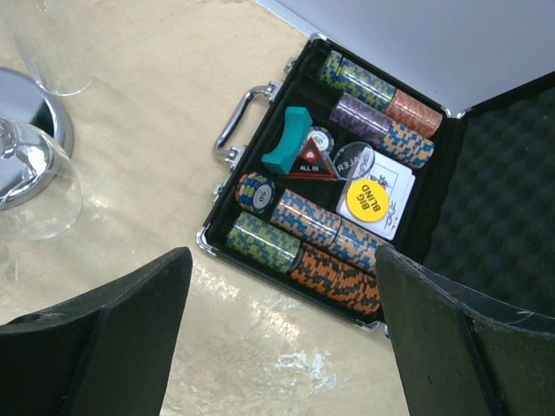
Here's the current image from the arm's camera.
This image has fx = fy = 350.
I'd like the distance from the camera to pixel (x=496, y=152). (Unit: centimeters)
36.3 centimeters.
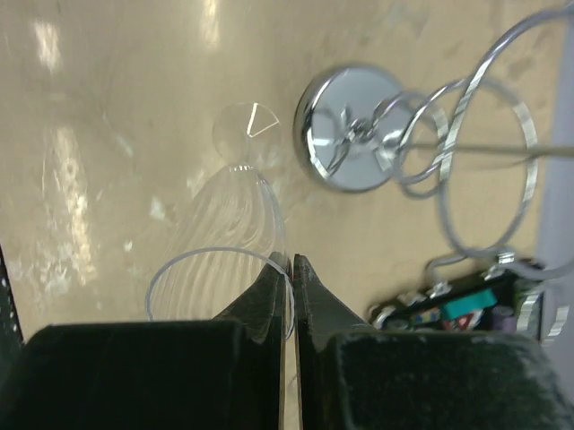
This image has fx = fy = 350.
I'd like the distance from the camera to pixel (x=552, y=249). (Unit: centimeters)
57.7 centimeters.
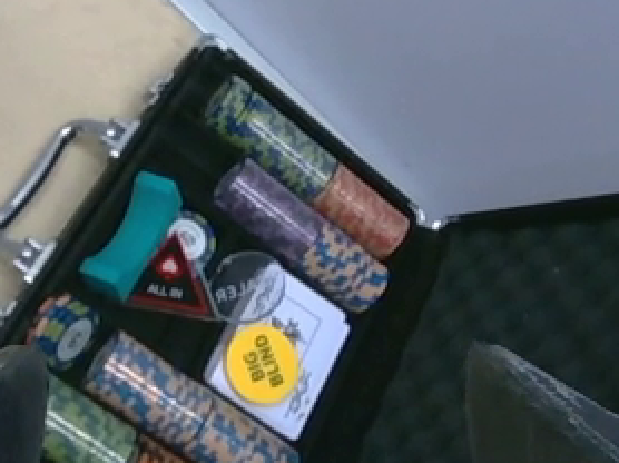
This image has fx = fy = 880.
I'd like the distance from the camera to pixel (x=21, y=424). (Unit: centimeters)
13.0 centimeters.
